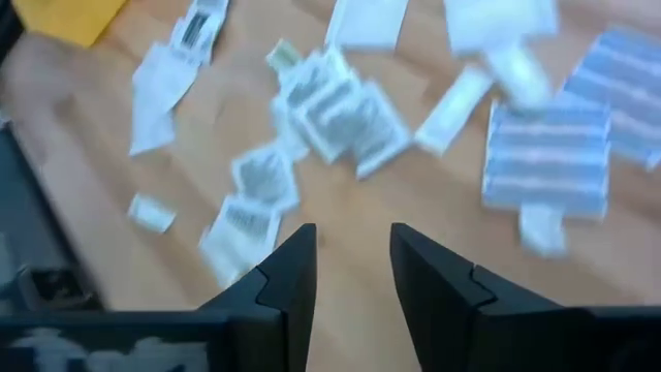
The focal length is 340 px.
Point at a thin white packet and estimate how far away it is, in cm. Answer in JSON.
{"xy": [437, 133], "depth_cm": 22.1}
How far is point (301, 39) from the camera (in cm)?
28.4
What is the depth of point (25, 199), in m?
0.40
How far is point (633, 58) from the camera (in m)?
0.19
